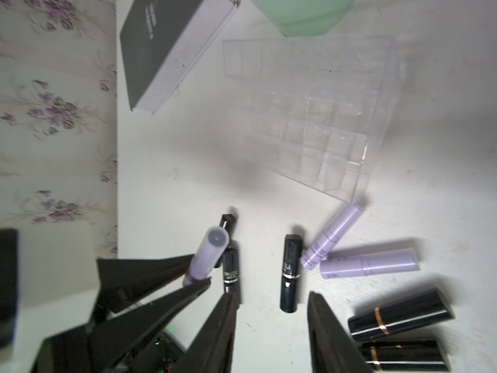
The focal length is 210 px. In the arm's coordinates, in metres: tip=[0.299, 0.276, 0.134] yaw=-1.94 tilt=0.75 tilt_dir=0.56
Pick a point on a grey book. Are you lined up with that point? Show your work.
Grey book: pixel (169, 30)
Going straight down, the gripper lands at: (350, 238)
Error right in the picture ~ -0.249 m
Error up in the picture ~ 0.251 m
Picture right, in the arm's axes = (cos(yaw), sin(yaw)) = (cos(-1.94), sin(-1.94)) = (-0.361, -0.933)
Picture up, in the arm's axes = (-sin(yaw), cos(yaw)) = (0.933, -0.361)
Move = error right * picture right + error up * picture up = -0.249 * (-0.361, -0.933) + 0.251 * (0.933, -0.361) = (0.324, 0.142) m
Target = tip + move = (0.299, 0.276) + (0.324, 0.142) = (0.623, 0.418) m
Length of the move = sqrt(0.324**2 + 0.142**2) = 0.354 m
Lined up (within 0.02 m)? 0.354 >= 0.02, so no
